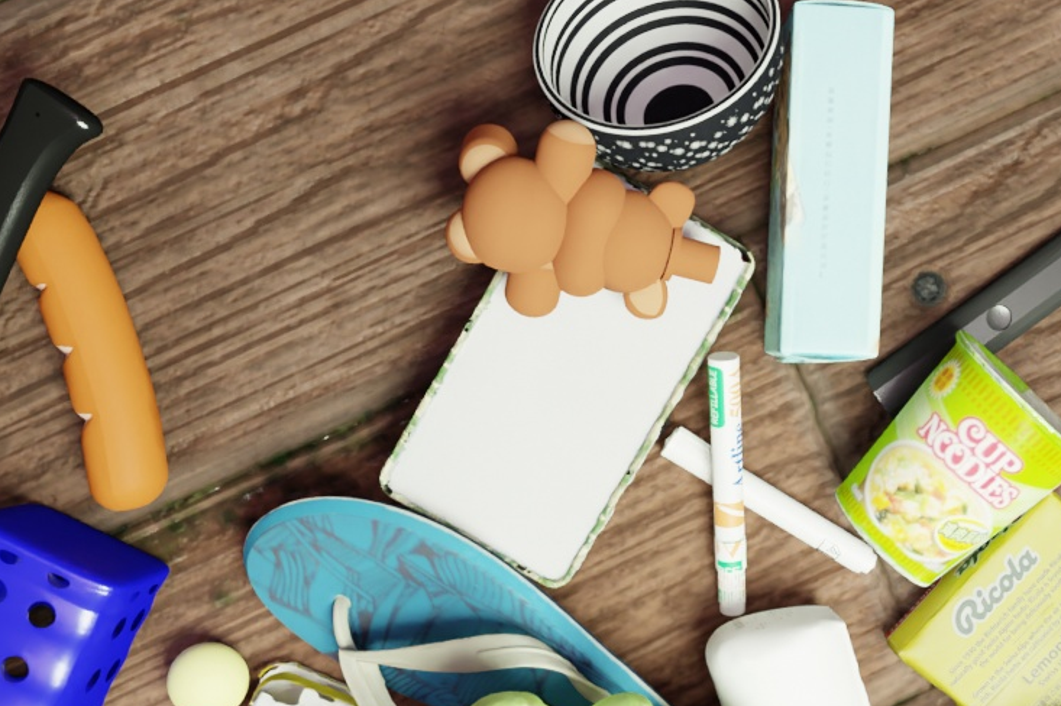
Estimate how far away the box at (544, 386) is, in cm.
68.8
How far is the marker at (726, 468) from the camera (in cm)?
69.7
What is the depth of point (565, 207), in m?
0.601
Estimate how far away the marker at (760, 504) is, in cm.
71.8
